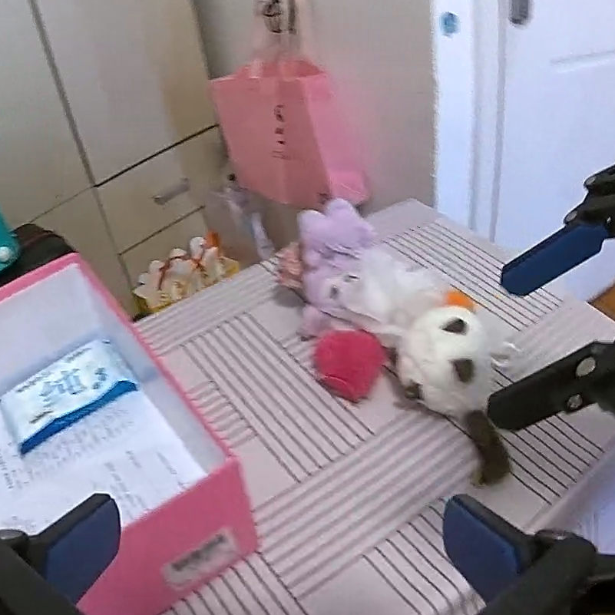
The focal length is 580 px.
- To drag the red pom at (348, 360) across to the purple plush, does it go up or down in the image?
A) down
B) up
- B
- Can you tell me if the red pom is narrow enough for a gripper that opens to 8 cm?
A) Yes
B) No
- A
